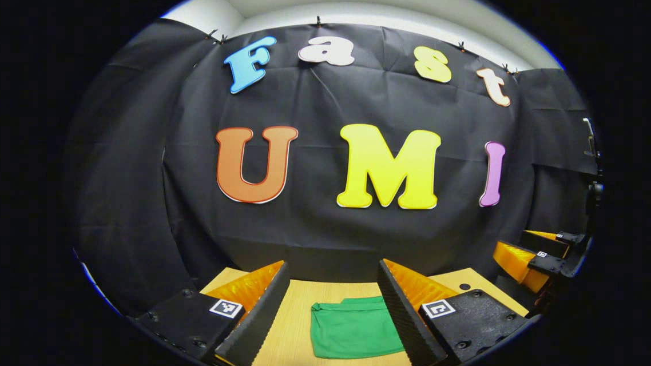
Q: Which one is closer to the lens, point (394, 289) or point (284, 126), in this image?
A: point (394, 289)
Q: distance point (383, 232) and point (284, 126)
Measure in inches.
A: 19.8 inches
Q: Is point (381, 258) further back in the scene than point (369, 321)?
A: yes
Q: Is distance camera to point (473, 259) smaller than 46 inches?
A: yes
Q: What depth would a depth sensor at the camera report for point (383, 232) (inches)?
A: 21.5 inches
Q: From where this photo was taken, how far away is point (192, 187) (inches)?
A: 21.3 inches
